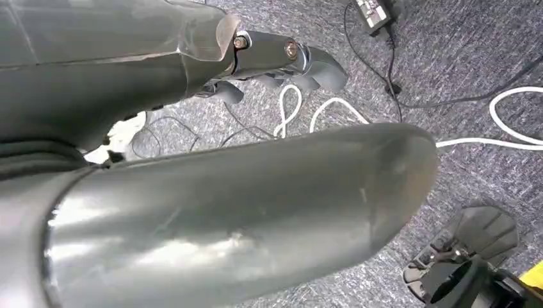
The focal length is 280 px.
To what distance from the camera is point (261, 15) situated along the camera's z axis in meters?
0.794

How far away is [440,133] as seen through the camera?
52.9cm

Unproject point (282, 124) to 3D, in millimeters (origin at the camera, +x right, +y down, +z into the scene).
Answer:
(18, -86, 759)

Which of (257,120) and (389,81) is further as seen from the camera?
(257,120)

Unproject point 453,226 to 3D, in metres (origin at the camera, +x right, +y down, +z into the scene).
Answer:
(0.330, 0.131, 0.505)

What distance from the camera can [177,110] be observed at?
1089 millimetres

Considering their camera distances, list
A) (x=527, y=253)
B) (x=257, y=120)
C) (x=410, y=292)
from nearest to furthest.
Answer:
(x=527, y=253)
(x=410, y=292)
(x=257, y=120)

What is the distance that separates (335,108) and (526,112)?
0.349m

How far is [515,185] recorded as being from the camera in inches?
18.16

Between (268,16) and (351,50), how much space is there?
0.942ft

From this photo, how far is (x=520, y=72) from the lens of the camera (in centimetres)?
45.5

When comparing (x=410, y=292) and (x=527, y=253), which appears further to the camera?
(x=410, y=292)

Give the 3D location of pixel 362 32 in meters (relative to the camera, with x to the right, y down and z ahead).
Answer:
(0.195, -0.277, 0.615)

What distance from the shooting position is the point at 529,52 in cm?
44.7

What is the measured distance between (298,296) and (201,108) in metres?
0.690

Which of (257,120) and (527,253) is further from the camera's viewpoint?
(257,120)

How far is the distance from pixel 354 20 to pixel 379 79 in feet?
0.506

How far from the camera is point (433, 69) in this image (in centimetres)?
53.2

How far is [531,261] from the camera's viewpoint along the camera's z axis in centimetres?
45.2

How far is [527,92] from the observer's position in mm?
450

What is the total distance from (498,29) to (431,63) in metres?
0.109

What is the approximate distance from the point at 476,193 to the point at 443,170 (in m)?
0.066

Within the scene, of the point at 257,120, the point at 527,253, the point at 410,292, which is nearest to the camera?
the point at 527,253
